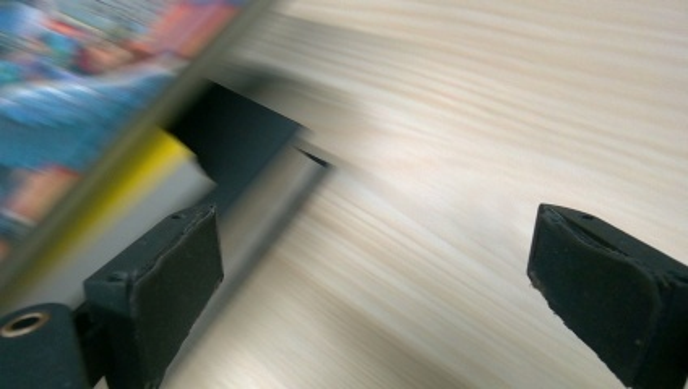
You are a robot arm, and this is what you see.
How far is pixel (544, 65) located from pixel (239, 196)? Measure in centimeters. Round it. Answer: 16cm
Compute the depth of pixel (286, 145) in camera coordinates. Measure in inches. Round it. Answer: 5in
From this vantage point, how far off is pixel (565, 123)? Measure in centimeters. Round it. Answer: 16cm
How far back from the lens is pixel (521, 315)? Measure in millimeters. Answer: 126mm
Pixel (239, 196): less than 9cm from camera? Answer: no
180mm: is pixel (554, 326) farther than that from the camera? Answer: no
